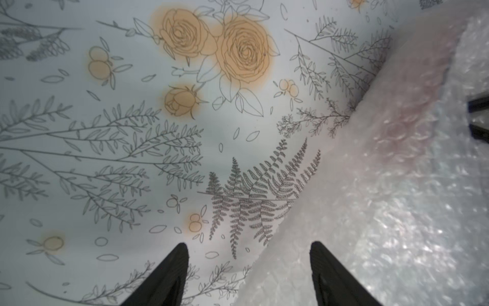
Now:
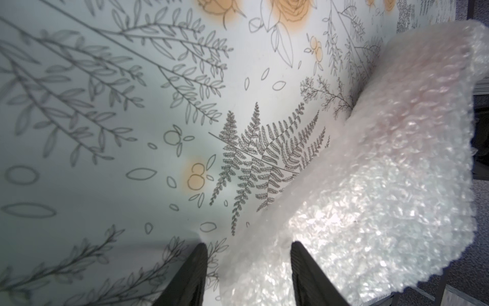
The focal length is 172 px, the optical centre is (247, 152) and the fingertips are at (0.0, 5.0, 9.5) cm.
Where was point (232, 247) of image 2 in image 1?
[236, 268]
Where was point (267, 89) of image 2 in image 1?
[241, 143]
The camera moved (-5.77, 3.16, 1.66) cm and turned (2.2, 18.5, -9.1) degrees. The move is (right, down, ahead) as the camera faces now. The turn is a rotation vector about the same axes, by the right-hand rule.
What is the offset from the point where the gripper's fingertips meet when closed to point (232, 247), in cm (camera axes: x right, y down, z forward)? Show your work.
In image 1: (236, 268)
Lens distortion: small
With the camera's turn undone = (236, 268) rotated by (-2.2, -18.5, 9.1) degrees = (154, 282)
Parallax in x = 154 − 232 = -78 px
Pixels from centre = 154 − 247 = -93 px
Depth = (focal length × move right − pixels from centre × move ahead) ÷ parallax = (172 × (-5.77) − (-93) × 1.66) ÷ (-78) = (-992.44 − (-154.38)) ÷ (-78) = -838.06 ÷ (-78) = 10.7 cm
Right of the camera ≈ -0.9 cm
Down from the camera ≈ 5.6 cm
From the fingertips = (right, down, depth) − fingertips = (-0.9, 5.6, 10.7) − (0.0, 5.0, 9.5) = (-0.9, 0.6, 1.2) cm
Between the fingers? maybe
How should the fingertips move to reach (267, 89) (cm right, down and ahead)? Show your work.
In image 1: (241, 143)
Lens distortion: small
With the camera's turn undone = (241, 143) rotated by (-2.2, -18.5, 9.1) degrees = (184, 144)
Parallax in x = 184 − 267 = -83 px
Pixels from centre = 184 − 247 = -63 px
Depth = (focal length × move right − pixels from centre × move ahead) ÷ parallax = (172 × (-5.77) − (-63) × 1.66) ÷ (-83) = (-992.44 − (-104.58)) ÷ (-83) = -887.86 ÷ (-83) = 10.7 cm
Right of the camera ≈ 1.3 cm
Down from the camera ≈ -3.6 cm
From the fingertips = (right, down, depth) − fingertips = (1.3, -3.6, 10.7) − (0.0, 5.0, 9.5) = (1.3, -8.6, 1.2) cm
Between the fingers? no
